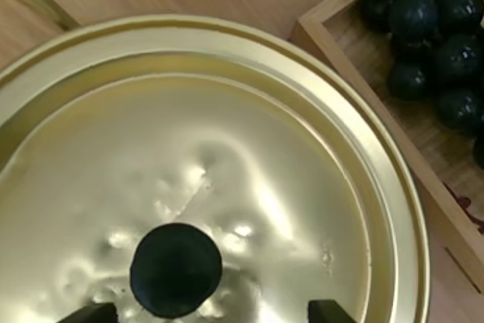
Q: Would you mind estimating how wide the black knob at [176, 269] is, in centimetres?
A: 3.0 cm
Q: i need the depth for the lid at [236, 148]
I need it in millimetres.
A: 174 mm
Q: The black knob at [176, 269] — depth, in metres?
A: 0.144 m
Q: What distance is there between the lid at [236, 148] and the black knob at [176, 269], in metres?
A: 0.050 m
